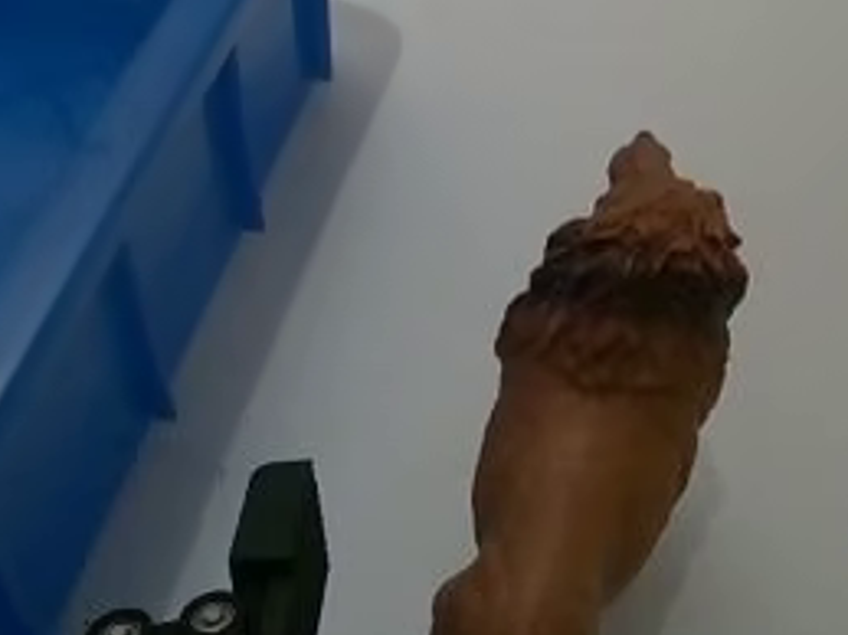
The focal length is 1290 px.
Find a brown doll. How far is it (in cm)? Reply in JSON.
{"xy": [613, 335], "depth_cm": 18.0}
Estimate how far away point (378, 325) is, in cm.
25.6
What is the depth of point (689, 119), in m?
0.307
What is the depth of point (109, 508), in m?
0.218
